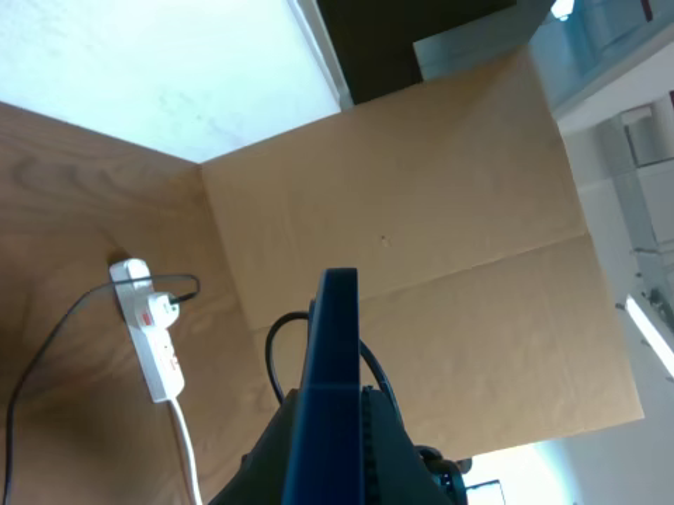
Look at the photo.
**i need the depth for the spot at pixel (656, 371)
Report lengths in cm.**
around 322.8 centimeters

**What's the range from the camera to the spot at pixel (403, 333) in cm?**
around 100.7 centimeters

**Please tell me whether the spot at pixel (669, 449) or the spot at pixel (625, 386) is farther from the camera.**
the spot at pixel (669, 449)

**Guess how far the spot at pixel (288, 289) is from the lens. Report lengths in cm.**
around 104.5 centimeters

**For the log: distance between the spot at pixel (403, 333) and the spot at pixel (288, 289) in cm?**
around 27.7 centimeters

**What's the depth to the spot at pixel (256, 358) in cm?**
around 106.1 centimeters

